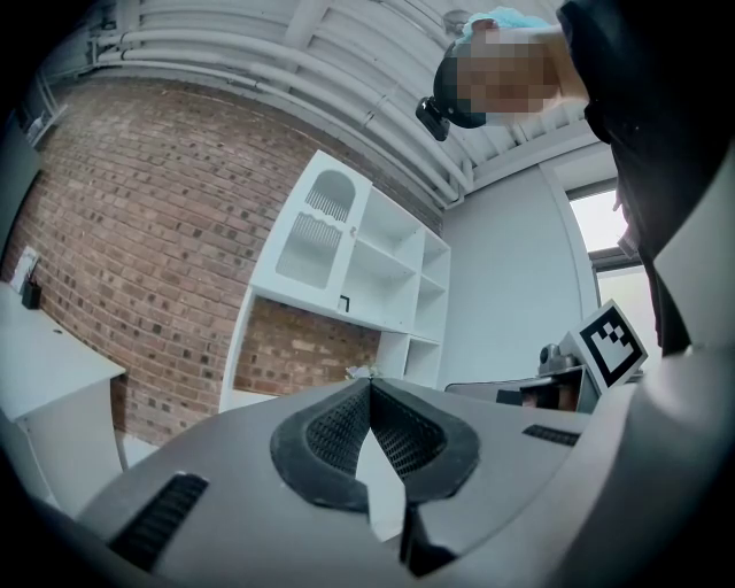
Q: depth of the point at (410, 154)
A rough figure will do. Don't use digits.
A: one hundred nine centimetres
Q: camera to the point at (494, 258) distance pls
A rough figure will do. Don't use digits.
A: one hundred seventeen centimetres
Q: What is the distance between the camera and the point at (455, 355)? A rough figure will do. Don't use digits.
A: one hundred twenty-one centimetres
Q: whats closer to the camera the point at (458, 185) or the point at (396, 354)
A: the point at (396, 354)
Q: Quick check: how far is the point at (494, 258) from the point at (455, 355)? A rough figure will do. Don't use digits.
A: eighty-one centimetres
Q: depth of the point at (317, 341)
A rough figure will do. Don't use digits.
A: eighty-six centimetres
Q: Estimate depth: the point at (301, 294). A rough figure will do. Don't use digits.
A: fifty-four centimetres
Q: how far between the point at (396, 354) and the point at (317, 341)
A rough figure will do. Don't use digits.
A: forty-one centimetres
